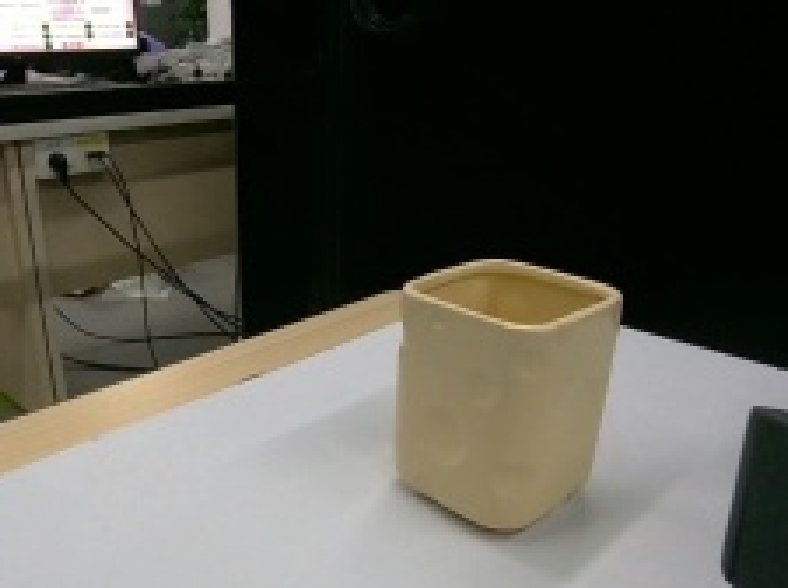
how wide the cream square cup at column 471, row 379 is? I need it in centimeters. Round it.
9
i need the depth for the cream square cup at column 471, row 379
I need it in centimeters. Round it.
34
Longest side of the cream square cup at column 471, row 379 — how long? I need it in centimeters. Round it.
13
